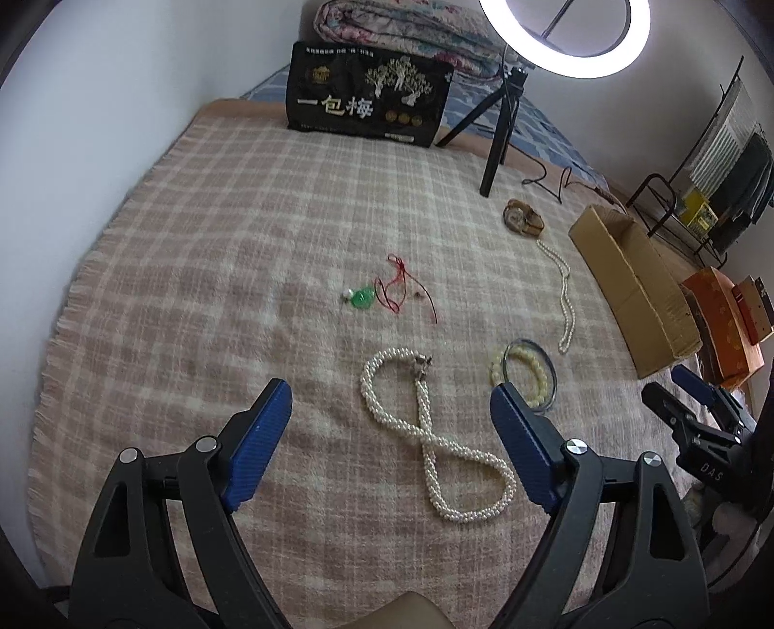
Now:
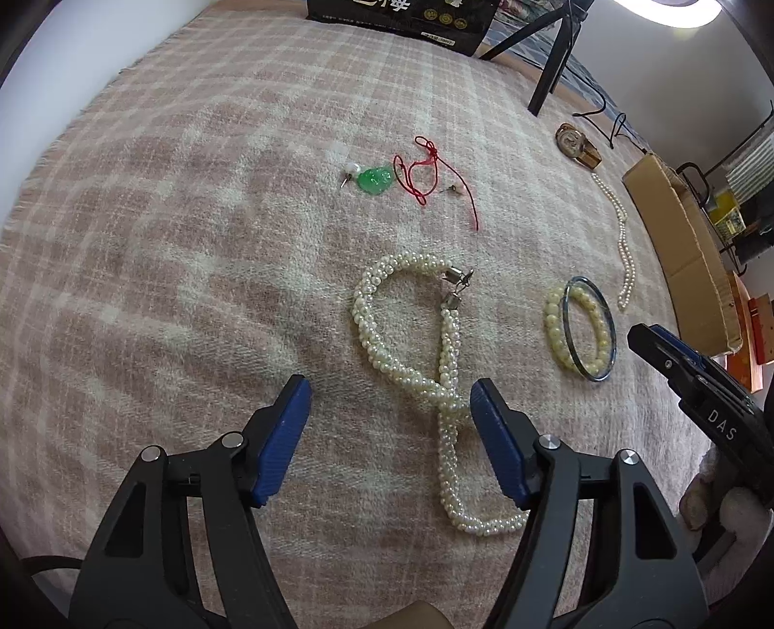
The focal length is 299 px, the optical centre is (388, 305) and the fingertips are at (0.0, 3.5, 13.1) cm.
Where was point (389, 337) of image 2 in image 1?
[384, 403]
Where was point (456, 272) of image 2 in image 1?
[422, 357]
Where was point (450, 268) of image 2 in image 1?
[418, 355]
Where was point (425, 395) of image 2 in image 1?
[411, 434]
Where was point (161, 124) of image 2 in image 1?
[199, 257]
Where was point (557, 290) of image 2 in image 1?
[499, 353]
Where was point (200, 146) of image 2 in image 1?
[236, 278]
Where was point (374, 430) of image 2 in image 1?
[383, 459]
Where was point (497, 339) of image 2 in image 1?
[455, 395]
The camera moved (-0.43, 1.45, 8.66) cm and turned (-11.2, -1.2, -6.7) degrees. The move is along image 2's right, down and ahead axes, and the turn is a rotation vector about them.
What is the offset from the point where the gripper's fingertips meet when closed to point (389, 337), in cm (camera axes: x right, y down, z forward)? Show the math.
Match in image 1: (384, 403)
Lens distortion: small
Without the rotation = (384, 403) rotated by (11.2, 1.2, 6.7) degrees = (383, 341)
Disparity in x = 383 - 389 = -6 px, too small to triangulate
Depth: about 13.1 cm
Right of the camera = (x - centre x) * depth / focal length = (389 - 388) * 13.1 / 299 = 0.0 cm
Down from the camera = (y - centre y) * depth / focal length = (337 - 305) * 13.1 / 299 = 1.4 cm
Offset = (right, down, depth) - fingertips = (0.0, 1.4, 13.1) - (0.0, 3.5, 13.1) = (0.0, -2.1, 0.0) cm
Is that point where the fingertips would close? no
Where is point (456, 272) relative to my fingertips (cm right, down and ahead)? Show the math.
Match in image 1: (422, 357)
Lens distortion: small
Without the rotation = (422, 357) rotated by (11.2, 1.2, 6.7) degrees = (425, 302)
Disparity in x = 425 - 456 = -31 px
Pixels from centre = 425 - 388 = 37 px
Depth = (focal length * move right - pixels from centre * move ahead) / disparity = (299 * (-0.43) - 37 * 8.66) / (-31) = (-128.57 - 320.42) / (-31) = -448.99 / (-31) = 14.5 cm
Right of the camera = (x - centre x) * depth / focal length = (456 - 388) * 14.5 / 299 = 3.3 cm
Down from the camera = (y - centre y) * depth / focal length = (272 - 305) * 14.5 / 299 = -1.6 cm
Offset = (right, down, depth) - fingertips = (3.3, -1.6, 14.5) - (0.0, 3.5, 13.1) = (3.3, -5.1, 1.4) cm
Is that point where the fingertips would close? no
